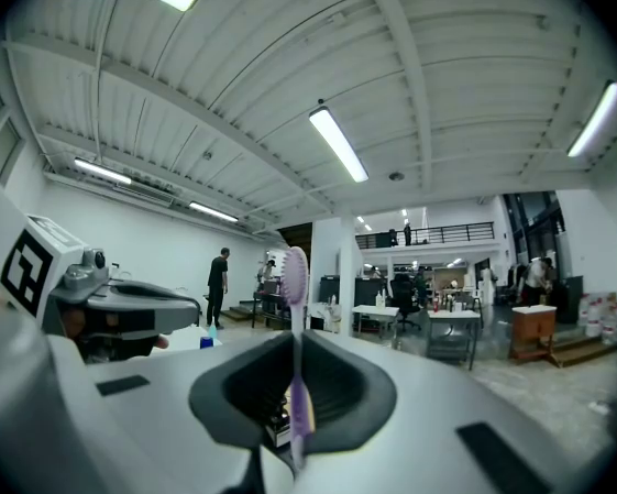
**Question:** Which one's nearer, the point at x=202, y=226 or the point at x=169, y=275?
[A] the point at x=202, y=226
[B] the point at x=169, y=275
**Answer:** B

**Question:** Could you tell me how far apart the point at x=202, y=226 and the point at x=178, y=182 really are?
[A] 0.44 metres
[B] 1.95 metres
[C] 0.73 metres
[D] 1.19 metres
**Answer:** B

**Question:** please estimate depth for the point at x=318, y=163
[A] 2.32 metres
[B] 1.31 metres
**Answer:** A

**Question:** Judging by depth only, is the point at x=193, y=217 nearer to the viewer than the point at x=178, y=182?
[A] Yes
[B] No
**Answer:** B

